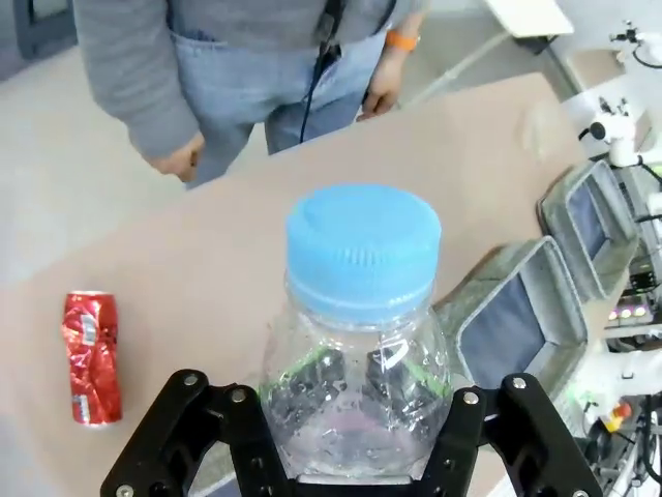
**Question:** Check whether the distance from the camera to the red can at [91, 357] exceeds 10 cm.
1: Yes 2: No
**Answer:** 1

**Question:** I want to know how far point [364, 161] is from the camera.
1: 52.0 cm 2: 33.0 cm 3: 82.1 cm
**Answer:** 1

**Question:** I'm wondering how far the red can at [91, 357] is from the bottle at [352, 362].
1: 145.6 cm 2: 67.9 cm 3: 31.6 cm
**Answer:** 3

**Question:** Say how much deeper point [154, 321] sits than the bottle at [352, 362].
1: 27.7 cm 2: 14.7 cm
**Answer:** 1

**Question:** How far away from the viewer does point [629, 183] sit?
1: 18.7 cm 2: 62.5 cm 3: 34.2 cm 4: 114.2 cm
**Answer:** 4

**Question:** Tell me if point [121, 319] is beyond 60 cm from the camera.
1: No 2: Yes
**Answer:** 1

**Question:** i need the depth for point [173, 429]
1: 4.8 cm 2: 9.0 cm
**Answer:** 2

